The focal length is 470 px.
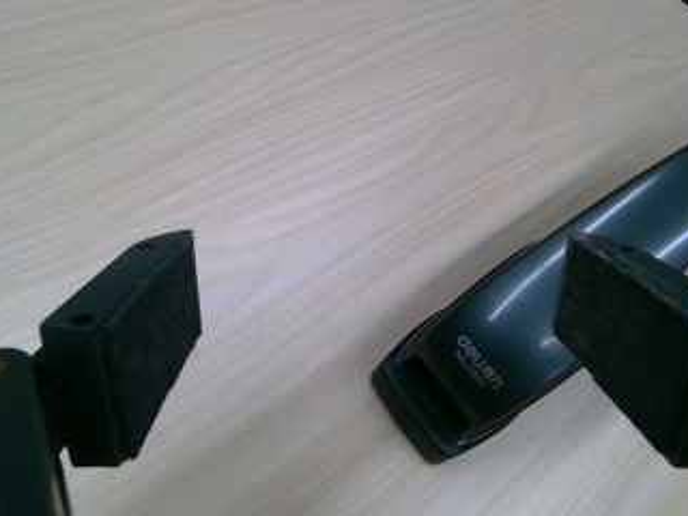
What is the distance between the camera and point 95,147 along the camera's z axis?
23.2cm

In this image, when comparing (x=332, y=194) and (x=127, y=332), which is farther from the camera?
(x=332, y=194)

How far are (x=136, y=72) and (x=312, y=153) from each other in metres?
0.11

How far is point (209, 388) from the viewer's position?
7.25 inches

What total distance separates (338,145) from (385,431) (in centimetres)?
15.5

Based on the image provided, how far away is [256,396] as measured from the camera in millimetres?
186

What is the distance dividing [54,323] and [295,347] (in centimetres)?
13.5

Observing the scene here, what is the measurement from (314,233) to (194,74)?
4.98 inches

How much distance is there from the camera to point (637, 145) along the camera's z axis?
0.32m

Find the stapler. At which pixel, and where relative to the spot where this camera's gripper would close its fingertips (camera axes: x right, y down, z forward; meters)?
[504,355], offset (0.047, 0.033, 0.056)

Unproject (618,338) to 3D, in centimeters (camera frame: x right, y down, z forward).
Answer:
(5.0, 1.5, 8.5)

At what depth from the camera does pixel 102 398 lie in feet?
0.23

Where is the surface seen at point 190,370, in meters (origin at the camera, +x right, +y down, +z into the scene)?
(-0.061, 0.045, 0.186)

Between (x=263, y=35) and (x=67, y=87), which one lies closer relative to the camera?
(x=67, y=87)

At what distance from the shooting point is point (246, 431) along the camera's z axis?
17.9 cm

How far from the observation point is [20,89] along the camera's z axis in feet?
0.79

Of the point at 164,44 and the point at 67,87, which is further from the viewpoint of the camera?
the point at 164,44

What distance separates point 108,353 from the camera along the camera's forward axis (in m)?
0.07
